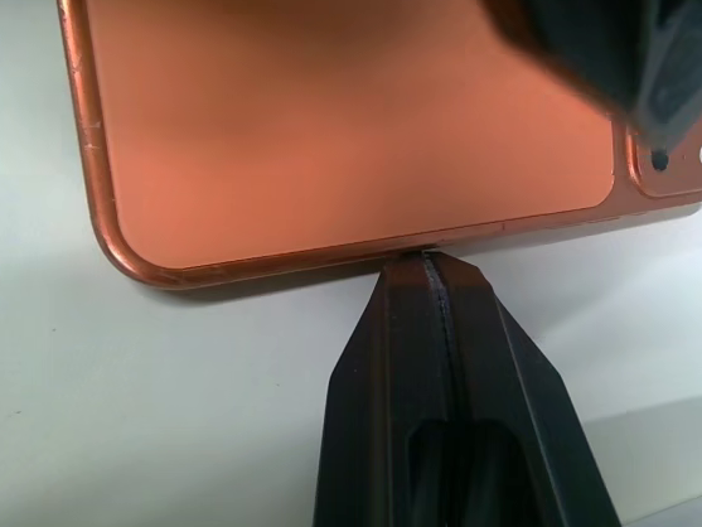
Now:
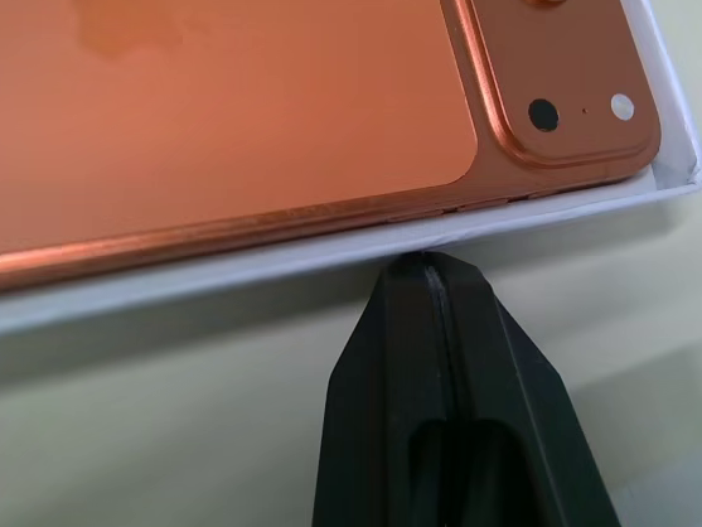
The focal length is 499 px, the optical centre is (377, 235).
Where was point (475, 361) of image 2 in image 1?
on the gripper
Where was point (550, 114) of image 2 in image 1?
moved
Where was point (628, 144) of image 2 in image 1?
moved
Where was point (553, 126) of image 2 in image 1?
moved
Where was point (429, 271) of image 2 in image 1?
on the gripper
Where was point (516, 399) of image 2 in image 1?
on the gripper
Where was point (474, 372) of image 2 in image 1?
on the gripper
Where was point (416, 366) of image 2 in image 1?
on the gripper
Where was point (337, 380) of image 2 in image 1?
on the gripper
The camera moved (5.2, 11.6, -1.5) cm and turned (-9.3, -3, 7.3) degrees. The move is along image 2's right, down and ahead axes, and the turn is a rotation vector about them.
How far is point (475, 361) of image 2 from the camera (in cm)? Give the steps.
Same point in image 1: it moves with the camera, so can't triangulate
Depth ~ 6.4 cm
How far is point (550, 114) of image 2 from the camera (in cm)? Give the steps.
Same point in image 1: it moved, so can't triangulate
Depth ~ 10.0 cm
